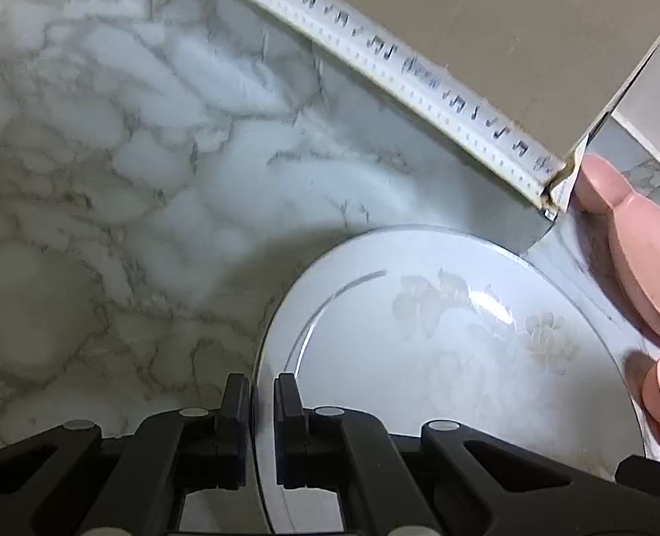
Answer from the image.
distance camera pixel 341,382
approx. 19.5 centimeters
40 centimeters: is pixel 189,218 farther than that from the camera? (Y/N)
N
How much distance separates the camera from pixel 168,31?
approx. 32.2 centimeters
I want to know how far pixel 211,28 is from the camera.
approx. 31.3 centimeters
Work out how far pixel 341,382 is from pixel 475,168.
approx. 14.7 centimeters
Is pixel 482,339 at less than 45 centimeters from the camera? (Y/N)
Y
